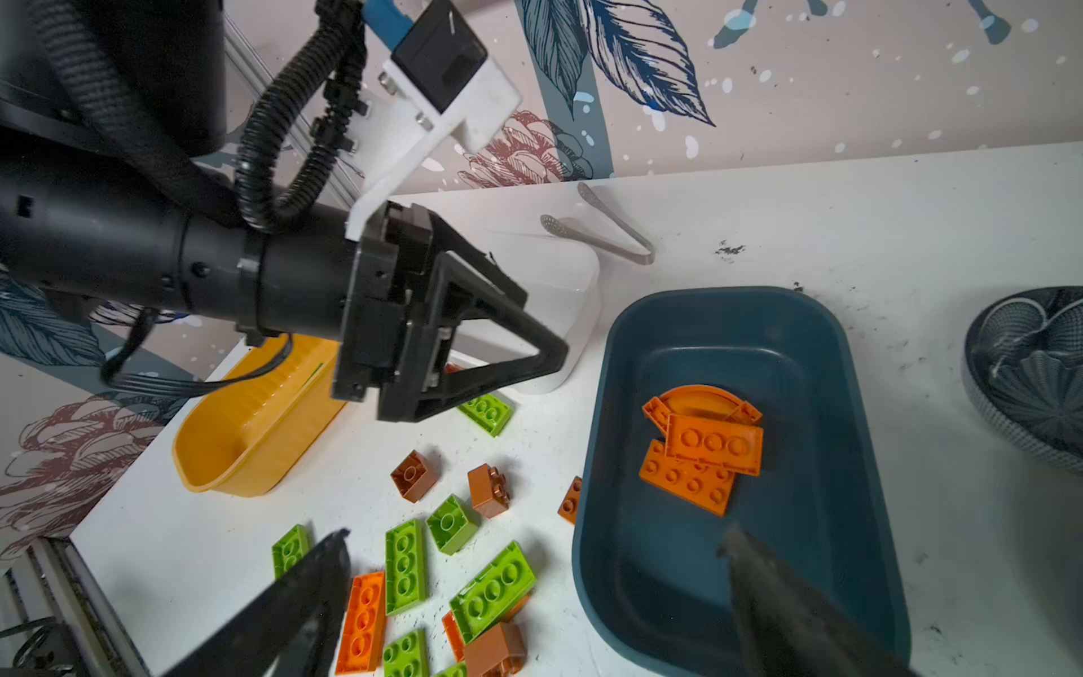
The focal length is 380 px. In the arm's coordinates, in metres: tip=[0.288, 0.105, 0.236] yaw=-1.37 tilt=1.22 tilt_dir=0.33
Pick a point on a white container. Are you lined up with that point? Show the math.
White container: at (569, 262)
Spot straight below the gripper: (648, 634)
Gap right in the picture: about -0.021 m
Gap up in the picture: about 0.317 m
Picture right, in the arm's axes = (cos(yaw), sin(yaw)) = (cos(-1.37), sin(-1.37)) = (0.199, -0.980)
Picture up, in the arm's axes = (-sin(yaw), cos(yaw)) = (0.980, 0.199)
Move = gap right * picture right + gap up * picture up = -0.021 * (0.199, -0.980) + 0.317 * (0.980, 0.199) = (0.306, 0.084) m
Target = tip + move = (0.288, 0.105) + (0.306, 0.084) = (0.594, 0.189) m
Distance to move = sqrt(0.306^2 + 0.084^2) = 0.317 m
Lined up (within 0.02 m)? 0.317 >= 0.02, so no
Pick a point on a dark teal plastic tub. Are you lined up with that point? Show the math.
Dark teal plastic tub: at (757, 342)
Spot straight below the gripper: (648, 634)
Gap right in the picture: about 0.130 m
Gap up in the picture: about 0.185 m
Picture right, in the arm's axes = (cos(yaw), sin(yaw)) = (cos(-1.37), sin(-1.37)) = (0.199, -0.980)
Picture up, in the arm's axes = (-sin(yaw), cos(yaw)) = (0.980, 0.199)
Move = gap right * picture right + gap up * picture up = 0.130 * (0.199, -0.980) + 0.185 * (0.980, 0.199) = (0.207, -0.091) m
Target = tip + move = (0.288, 0.105) + (0.207, -0.091) = (0.495, 0.014) m
Distance to move = sqrt(0.207^2 + (-0.091)^2) = 0.226 m
Lined up (within 0.02 m)? 0.226 >= 0.02, so no
